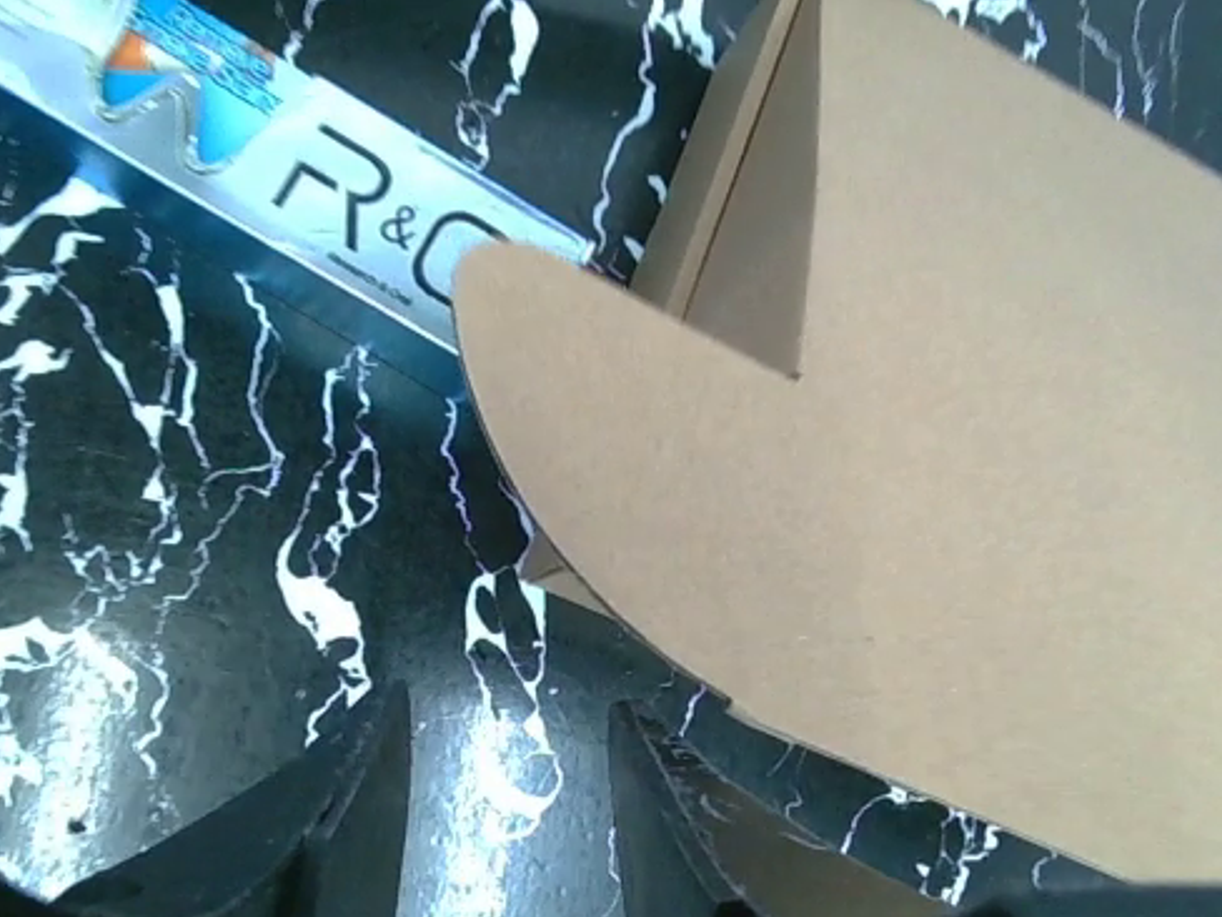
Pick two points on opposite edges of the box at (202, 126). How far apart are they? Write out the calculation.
Actual size ≈ 5.0 cm
Opposite edges: (151, 212), (253, 43)
Size in pixels = √((253 - 151)² + (212 - 43)²) = 197 px
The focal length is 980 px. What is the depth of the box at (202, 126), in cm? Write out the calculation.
Distance from the camera = focal length · actual size / size in pixels = 980 · 5.0 / 197 = 24.9 cm
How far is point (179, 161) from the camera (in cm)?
23.9
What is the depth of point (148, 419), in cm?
26.9
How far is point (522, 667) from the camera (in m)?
0.288
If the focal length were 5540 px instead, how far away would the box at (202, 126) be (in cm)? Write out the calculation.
Distance from the camera = focal length · actual size / size in pixels = 5540 · 5.0 / 197 = 140.6 cm
